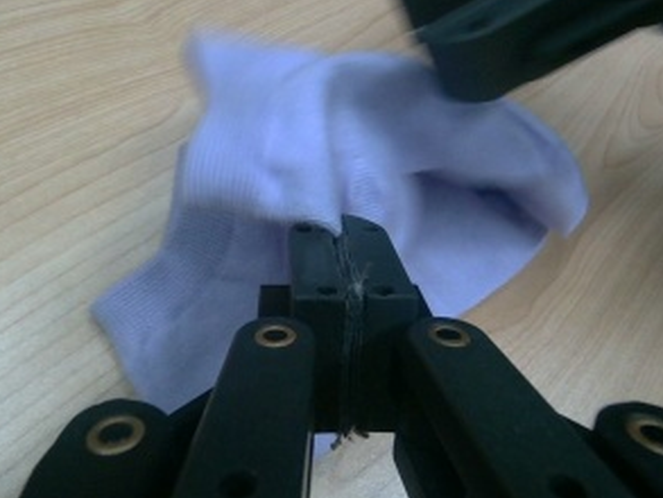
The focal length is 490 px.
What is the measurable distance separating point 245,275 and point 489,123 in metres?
0.082

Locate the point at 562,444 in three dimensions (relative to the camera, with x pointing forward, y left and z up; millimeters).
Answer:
(55, -24, -21)

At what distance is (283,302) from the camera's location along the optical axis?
0.288 ft

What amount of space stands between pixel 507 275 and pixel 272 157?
0.118m

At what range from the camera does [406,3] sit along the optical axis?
0.115 metres

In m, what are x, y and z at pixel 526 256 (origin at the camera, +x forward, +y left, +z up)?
(0.188, -0.071, -0.003)

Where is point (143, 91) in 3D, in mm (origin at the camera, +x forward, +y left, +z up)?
(182, 72, 61)

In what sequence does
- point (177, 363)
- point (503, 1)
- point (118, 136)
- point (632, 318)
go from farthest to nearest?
point (632, 318) > point (118, 136) > point (177, 363) > point (503, 1)

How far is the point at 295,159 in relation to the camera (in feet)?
0.314

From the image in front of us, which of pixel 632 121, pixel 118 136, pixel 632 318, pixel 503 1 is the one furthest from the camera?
pixel 632 121

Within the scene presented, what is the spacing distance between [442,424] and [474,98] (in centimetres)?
7.4

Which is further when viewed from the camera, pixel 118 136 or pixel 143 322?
pixel 118 136

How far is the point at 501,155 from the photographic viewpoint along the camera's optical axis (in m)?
0.139

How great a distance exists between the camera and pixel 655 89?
0.276m

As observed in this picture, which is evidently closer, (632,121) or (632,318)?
(632,318)

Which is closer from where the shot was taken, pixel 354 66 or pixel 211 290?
pixel 354 66

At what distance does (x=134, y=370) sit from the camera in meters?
0.130

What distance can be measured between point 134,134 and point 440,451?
0.494 ft

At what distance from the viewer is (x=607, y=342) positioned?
0.182m

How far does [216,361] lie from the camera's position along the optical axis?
13.8 cm

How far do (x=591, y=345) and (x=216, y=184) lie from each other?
0.150 m

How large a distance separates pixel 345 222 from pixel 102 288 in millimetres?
84

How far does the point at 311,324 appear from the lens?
7.9 cm
